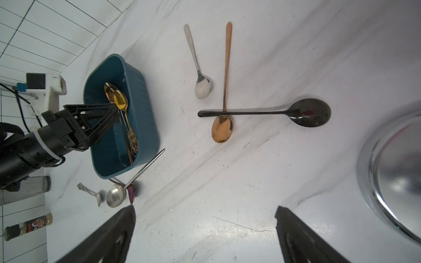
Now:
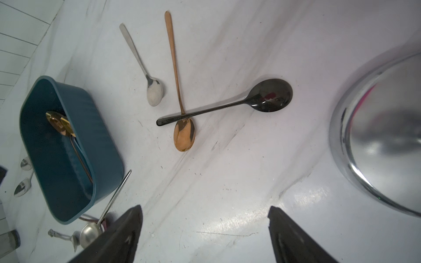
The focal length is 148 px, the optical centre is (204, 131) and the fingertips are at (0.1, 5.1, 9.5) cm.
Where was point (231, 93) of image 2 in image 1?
[272, 103]
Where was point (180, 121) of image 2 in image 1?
[221, 116]
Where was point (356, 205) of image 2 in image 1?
[373, 229]
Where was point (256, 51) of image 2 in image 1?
[304, 72]
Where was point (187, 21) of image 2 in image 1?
[246, 34]
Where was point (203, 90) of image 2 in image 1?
[247, 95]
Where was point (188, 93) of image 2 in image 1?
[232, 94]
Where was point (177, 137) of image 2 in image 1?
[215, 129]
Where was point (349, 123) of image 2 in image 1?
[380, 154]
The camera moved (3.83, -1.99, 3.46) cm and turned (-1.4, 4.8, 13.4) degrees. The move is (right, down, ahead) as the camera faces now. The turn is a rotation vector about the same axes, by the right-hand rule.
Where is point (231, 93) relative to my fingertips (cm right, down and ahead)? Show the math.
Match in image 1: (272, 103)
Lens distortion: small
Corrected for the turn = (272, 103) rotated by (1.4, -4.8, -13.4) degrees = (250, 87)
Shift in x = 250 - 231 = 19 px
Pixels from centre = 250 - 204 = 46 px
Depth = (focal length × move right - pixels from centre × move ahead) / shift = (148 × 3.83 - 46 × 3.46) / 19 = (566.84 - 159.16) / 19 = 407.68 / 19 = 21.5 cm
Right of the camera ≈ 3.9 cm
Down from the camera ≈ -5.2 cm
From the fingertips = (right, down, depth) - fingertips = (3.9, -5.2, 21.5) - (0.1, 5.1, 9.5) = (3.8, -10.3, 12.0) cm
Is that point where the fingertips would close? no
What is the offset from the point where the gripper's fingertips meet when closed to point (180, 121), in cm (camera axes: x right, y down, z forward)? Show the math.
Match in image 1: (221, 116)
Lens distortion: small
Corrected for the turn = (221, 116) rotated by (1.4, -4.8, -13.4) degrees = (204, 110)
Shift in x = 204 - 180 = 24 px
Pixels from centre = 204 - 204 = 0 px
Depth = (focal length × move right - pixels from centre × move ahead) / shift = (148 × 3.83 - 0 × 3.46) / 24 = (566.84 - 0) / 24 = 566.84 / 24 = 23.6 cm
Right of the camera = (x - centre x) × depth / focal length = (180 - 204) × 23.6 / 148 = -3.8 cm
Down from the camera = (y - centre y) × depth / focal length = (121 - 131) × 23.6 / 148 = -1.6 cm
From the fingertips = (right, down, depth) - fingertips = (-3.8, -1.6, 23.6) - (0.1, 5.1, 9.5) = (-3.9, -6.7, 14.1) cm
Is that point where the fingertips would close? no
